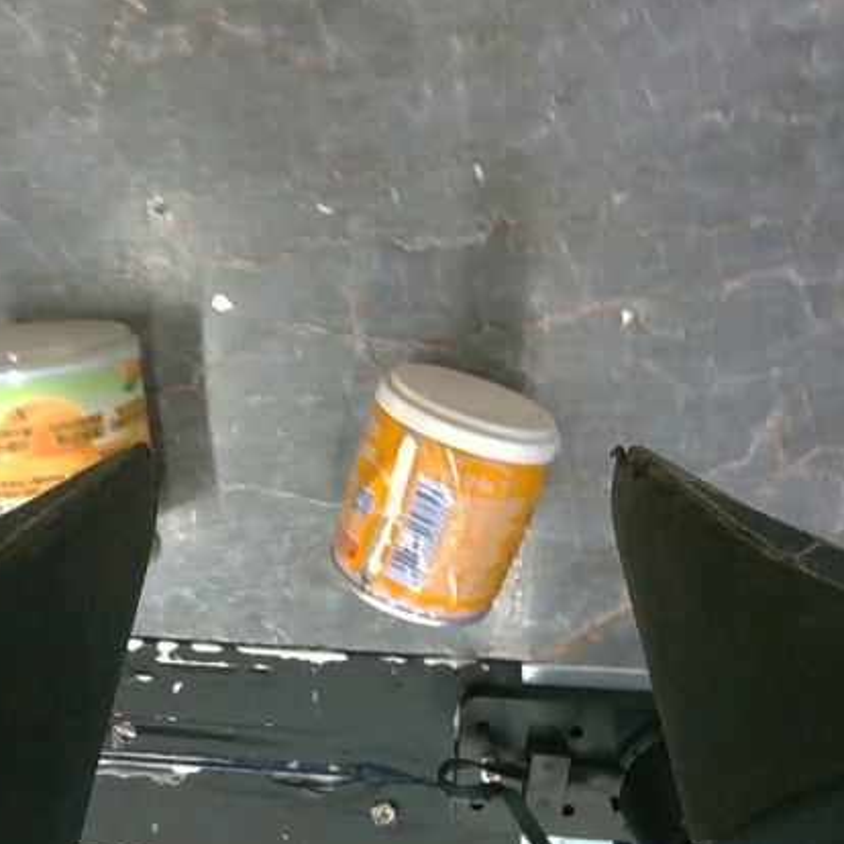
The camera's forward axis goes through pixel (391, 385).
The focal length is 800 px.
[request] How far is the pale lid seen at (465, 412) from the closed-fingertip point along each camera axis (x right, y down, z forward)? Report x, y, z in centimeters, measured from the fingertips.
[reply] (2.6, -0.8, 10.9)
